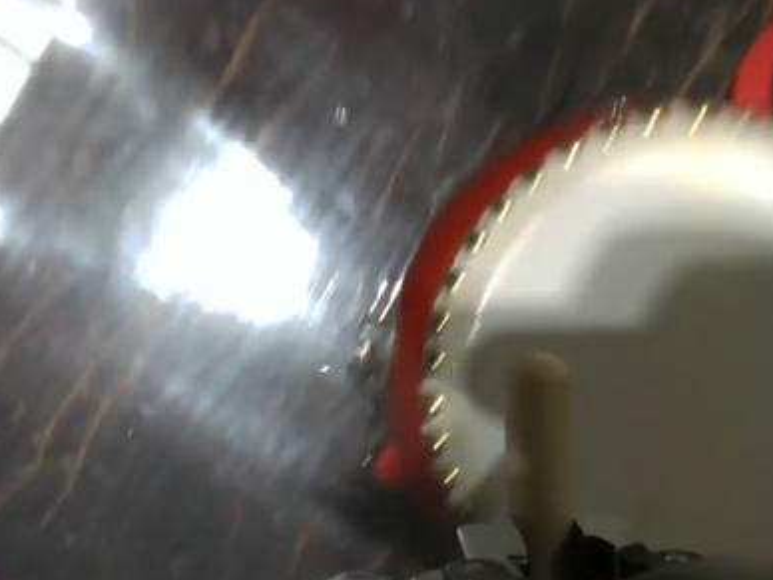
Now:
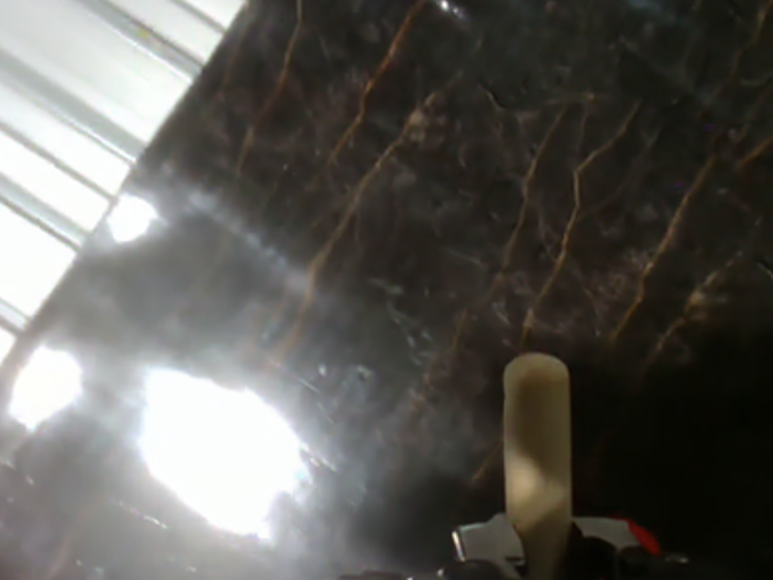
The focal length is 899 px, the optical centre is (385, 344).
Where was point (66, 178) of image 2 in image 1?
out of view
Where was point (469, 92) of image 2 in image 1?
out of view
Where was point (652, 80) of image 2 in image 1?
out of view
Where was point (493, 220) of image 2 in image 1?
out of view
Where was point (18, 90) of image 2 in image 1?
out of view
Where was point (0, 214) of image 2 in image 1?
out of view
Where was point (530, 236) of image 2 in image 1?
out of view
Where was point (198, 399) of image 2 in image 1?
out of view
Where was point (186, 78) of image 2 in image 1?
out of view
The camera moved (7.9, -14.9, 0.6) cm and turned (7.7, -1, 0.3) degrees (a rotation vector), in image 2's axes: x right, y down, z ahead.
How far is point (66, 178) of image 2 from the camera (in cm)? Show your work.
Same point in image 1: out of view, so can't triangulate
Depth by eye ~ 39.8 cm
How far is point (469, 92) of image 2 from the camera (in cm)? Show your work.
Same point in image 1: out of view, so can't triangulate
Depth by eye ~ 40.5 cm
